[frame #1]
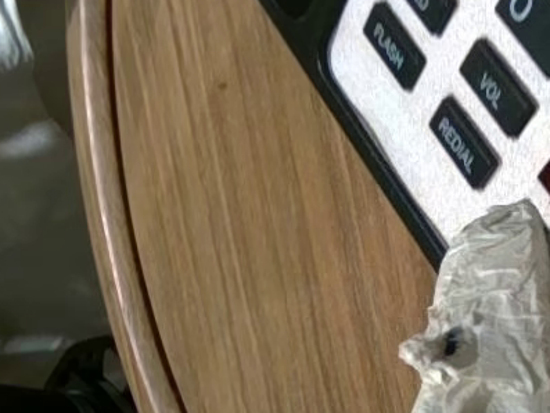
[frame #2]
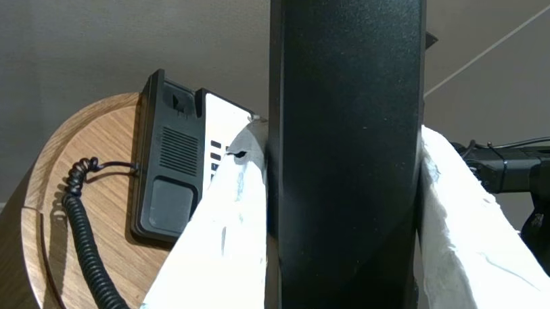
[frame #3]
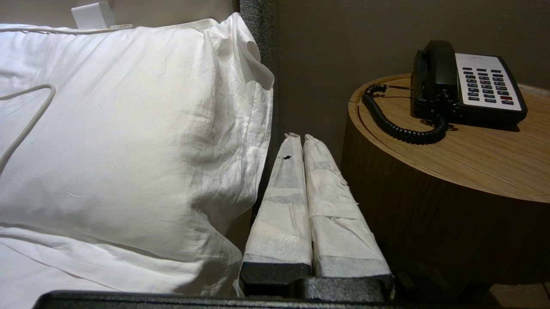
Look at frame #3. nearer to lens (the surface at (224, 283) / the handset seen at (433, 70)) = surface at (224, 283)
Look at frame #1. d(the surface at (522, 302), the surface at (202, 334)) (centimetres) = 20.9
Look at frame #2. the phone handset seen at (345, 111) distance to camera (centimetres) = 9.4
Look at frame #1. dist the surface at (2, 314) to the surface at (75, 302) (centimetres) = 4.6
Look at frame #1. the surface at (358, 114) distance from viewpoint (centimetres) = 17.3
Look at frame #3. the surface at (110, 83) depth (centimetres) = 35.2
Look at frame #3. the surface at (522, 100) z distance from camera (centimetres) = 43.0
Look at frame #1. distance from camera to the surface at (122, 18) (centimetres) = 31.6
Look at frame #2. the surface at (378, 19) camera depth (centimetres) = 9.0
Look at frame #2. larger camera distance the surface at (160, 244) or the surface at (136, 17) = surface at (136, 17)
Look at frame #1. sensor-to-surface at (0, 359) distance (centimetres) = 66.0
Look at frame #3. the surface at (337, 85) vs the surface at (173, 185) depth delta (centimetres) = 46.7
